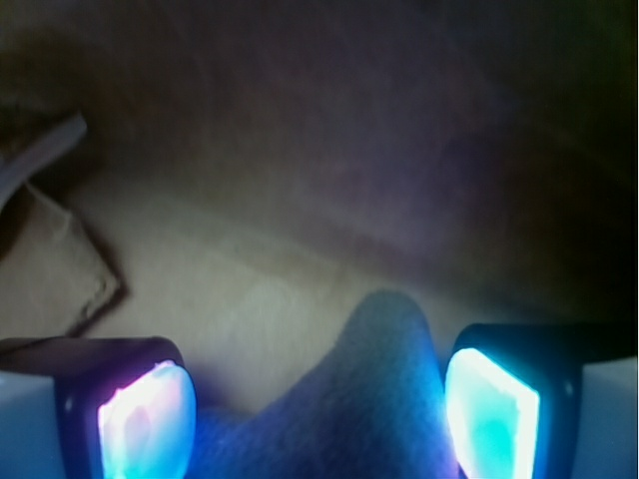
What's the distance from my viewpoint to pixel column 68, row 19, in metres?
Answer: Maybe 0.063 metres.
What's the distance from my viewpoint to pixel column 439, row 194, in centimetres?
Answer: The depth is 7.3 centimetres.
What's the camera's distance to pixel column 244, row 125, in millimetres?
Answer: About 77 millimetres.
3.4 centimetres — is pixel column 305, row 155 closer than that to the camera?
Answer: No
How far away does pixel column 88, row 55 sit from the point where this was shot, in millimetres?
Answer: I'd estimate 72 millimetres.
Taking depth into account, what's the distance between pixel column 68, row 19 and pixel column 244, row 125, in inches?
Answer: My estimate is 1.7 inches.
